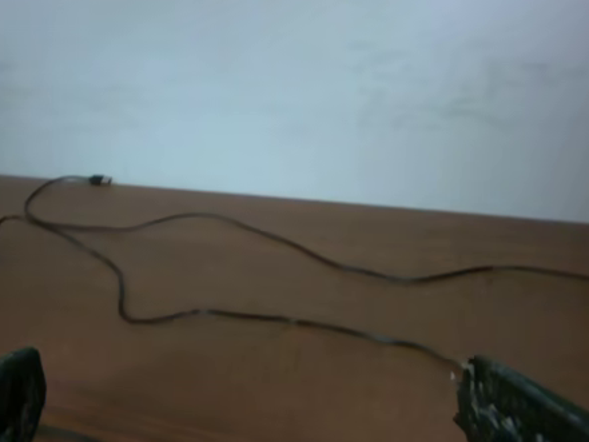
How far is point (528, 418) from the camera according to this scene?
0.077 m

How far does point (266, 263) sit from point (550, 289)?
28.8 centimetres

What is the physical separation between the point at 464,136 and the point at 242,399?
0.422m

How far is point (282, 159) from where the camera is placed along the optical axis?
1.996 feet

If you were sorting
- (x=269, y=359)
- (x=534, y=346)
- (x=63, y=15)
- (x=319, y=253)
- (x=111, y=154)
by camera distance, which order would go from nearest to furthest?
(x=269, y=359), (x=534, y=346), (x=319, y=253), (x=63, y=15), (x=111, y=154)

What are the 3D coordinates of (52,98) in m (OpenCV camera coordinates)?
(-0.363, -0.184, 0.615)

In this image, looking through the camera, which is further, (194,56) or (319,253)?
(194,56)

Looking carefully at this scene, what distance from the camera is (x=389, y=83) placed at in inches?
21.33

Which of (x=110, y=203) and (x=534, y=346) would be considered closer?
(x=534, y=346)

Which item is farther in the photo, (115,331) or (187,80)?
(187,80)

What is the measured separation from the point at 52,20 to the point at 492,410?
67.8 centimetres

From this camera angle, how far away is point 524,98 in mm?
529

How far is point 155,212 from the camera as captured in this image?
1.892ft

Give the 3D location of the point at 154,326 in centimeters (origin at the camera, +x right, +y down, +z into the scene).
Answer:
(-12.6, 9.4, 38.0)

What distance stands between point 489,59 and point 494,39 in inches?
0.85

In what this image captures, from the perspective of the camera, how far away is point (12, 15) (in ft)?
1.852

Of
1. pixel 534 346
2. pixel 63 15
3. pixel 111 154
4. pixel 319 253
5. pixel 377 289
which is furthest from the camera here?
pixel 111 154

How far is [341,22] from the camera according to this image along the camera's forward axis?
51.6cm

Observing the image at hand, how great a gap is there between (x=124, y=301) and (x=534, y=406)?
39.3 centimetres

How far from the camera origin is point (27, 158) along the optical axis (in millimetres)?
671

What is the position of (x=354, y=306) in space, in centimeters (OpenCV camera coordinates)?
(5.6, 8.1, 41.8)

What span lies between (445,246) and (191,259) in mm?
294

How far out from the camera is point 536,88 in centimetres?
52.3
